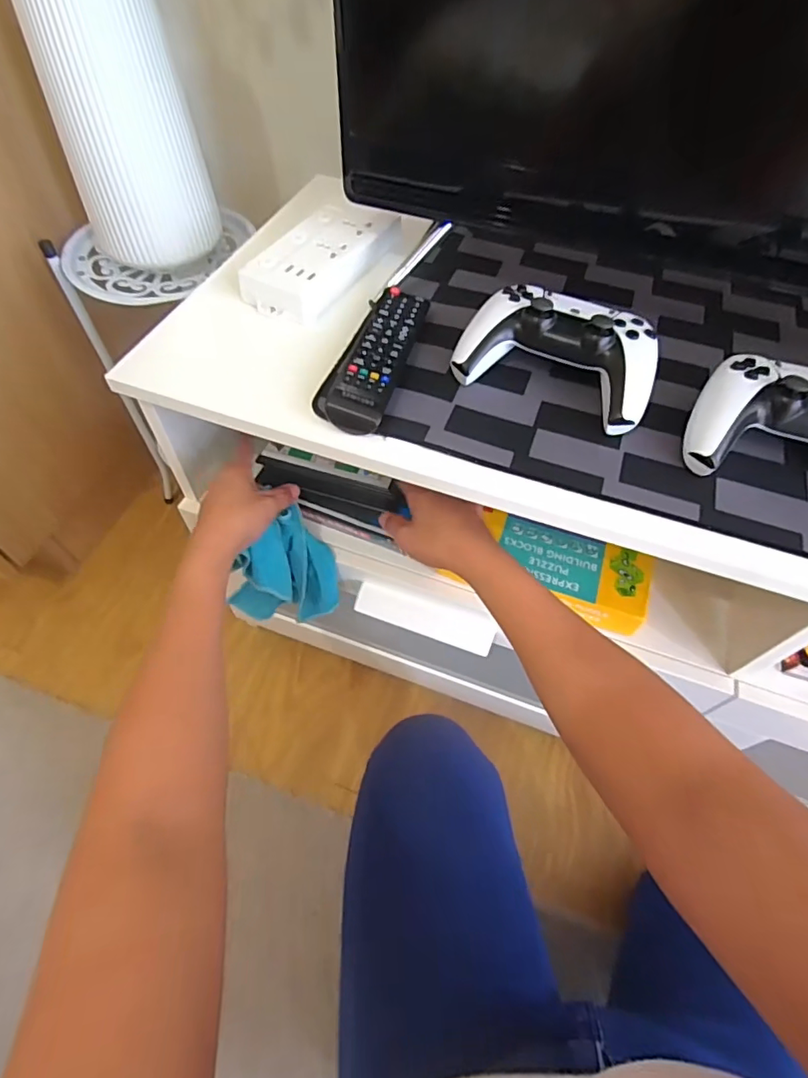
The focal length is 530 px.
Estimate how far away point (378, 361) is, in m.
0.43
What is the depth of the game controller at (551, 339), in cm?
42.7
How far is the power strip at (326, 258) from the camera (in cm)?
51.2
